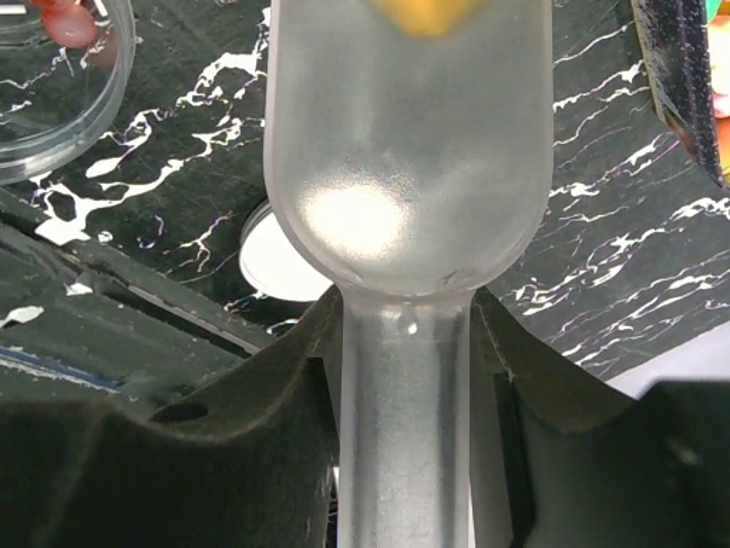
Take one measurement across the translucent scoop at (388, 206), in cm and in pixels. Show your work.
Physical size ≈ 5.3 cm
Edge pixels: (273, 206), (544, 206)
Apparent size = 544 − 273 = 271 px
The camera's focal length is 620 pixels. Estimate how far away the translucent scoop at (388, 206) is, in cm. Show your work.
Distance = focal length × physical size / apparent size = 620 × 5.3 / 271 = 12.1 cm
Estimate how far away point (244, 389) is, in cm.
8.2
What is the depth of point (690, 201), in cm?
40.0
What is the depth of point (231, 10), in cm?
21.1
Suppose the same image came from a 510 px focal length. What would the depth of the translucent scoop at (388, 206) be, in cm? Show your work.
Distance = focal length × physical size / apparent size = 510 × 5.3 / 271 = 10.0 cm
